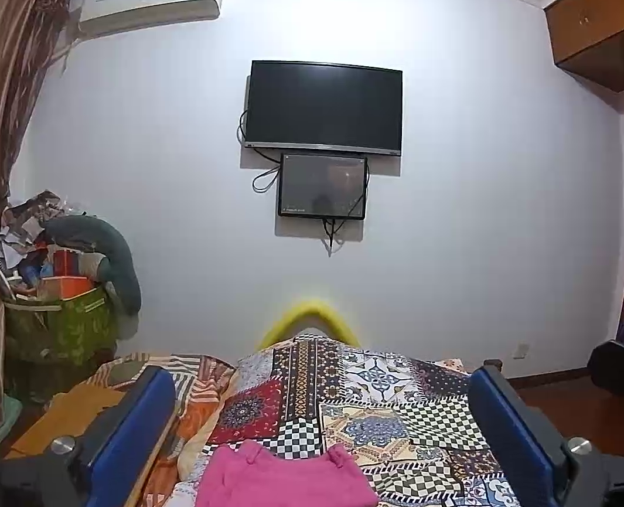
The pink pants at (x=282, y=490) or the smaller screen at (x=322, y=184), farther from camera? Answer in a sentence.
Depth comparison of the pink pants at (x=282, y=490) and the smaller screen at (x=322, y=184): the farther is the smaller screen.
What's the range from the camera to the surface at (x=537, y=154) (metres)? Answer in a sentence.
From where the picture was taken, the surface at (x=537, y=154) is about 1.71 m away.
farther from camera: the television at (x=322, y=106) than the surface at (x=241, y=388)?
yes
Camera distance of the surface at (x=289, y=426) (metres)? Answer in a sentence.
By my estimate, the surface at (x=289, y=426) is 0.69 m from the camera.
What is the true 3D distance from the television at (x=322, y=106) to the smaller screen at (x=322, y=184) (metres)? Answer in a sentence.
The straight-line distance between the television at (x=322, y=106) and the smaller screen at (x=322, y=184) is 0.37 m.
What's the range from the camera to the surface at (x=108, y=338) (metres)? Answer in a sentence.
The photo places the surface at (x=108, y=338) at a depth of 1.54 m.
